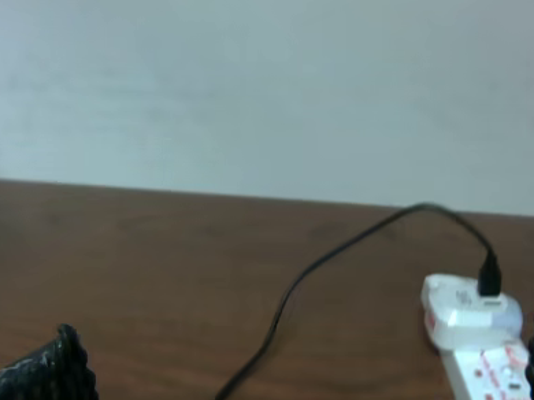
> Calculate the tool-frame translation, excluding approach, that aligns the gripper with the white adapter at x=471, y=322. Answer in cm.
It's 12.7 centimeters right and 14.4 centimeters down.
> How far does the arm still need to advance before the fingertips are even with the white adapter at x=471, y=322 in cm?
19.3 centimeters in the pointing direction.
